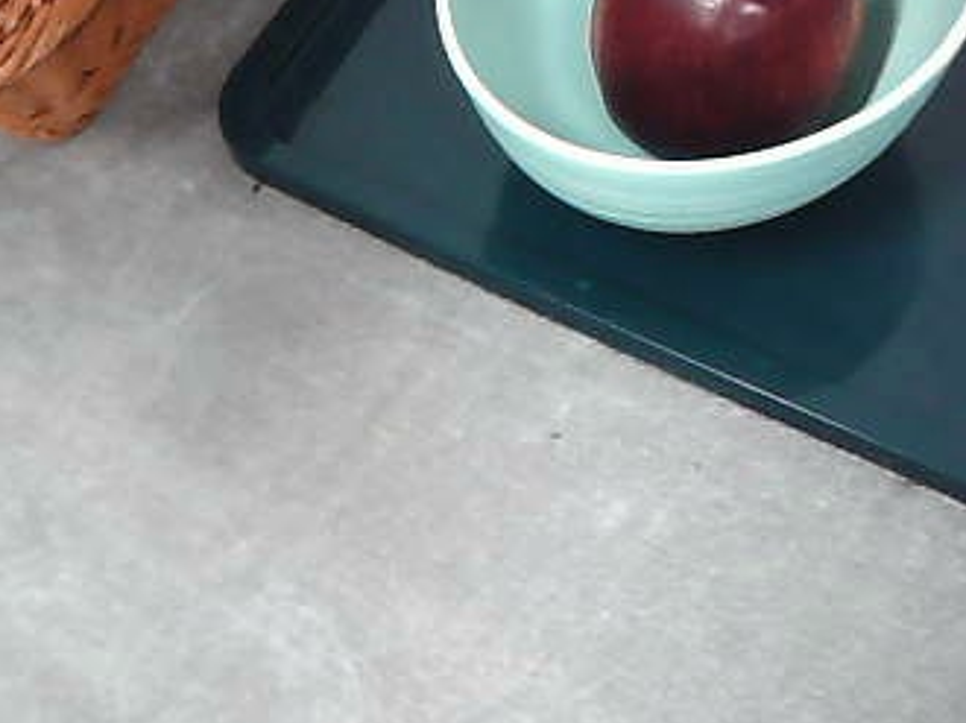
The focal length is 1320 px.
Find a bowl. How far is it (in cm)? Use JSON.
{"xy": [504, 42], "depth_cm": 33.5}
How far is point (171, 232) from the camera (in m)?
0.380
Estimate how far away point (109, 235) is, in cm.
38.6
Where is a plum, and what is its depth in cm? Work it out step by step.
Position in the image: (727, 10)
Edge pixels: (595, 24), (860, 5)
Size in pixels = √((860 - 595)² + (24 - 5)²) = 266 px
Physical size ≈ 5.8 cm
Distance from the camera = focal length × physical size / size in pixels = 1320 × 5.8 / 266 = 28.8 cm
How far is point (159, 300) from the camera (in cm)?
37.2
